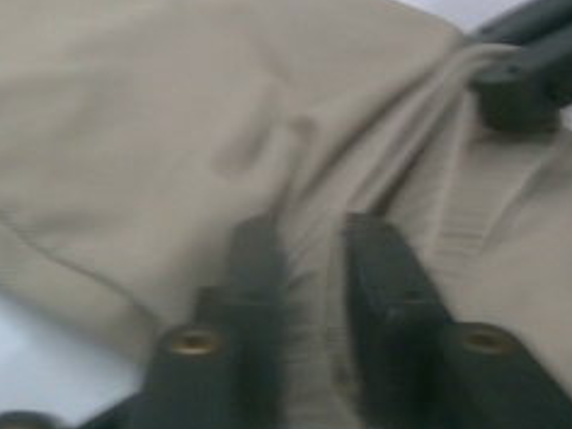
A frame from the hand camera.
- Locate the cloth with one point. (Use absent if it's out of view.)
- (47, 83)
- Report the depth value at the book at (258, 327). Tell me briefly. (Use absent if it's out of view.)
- absent
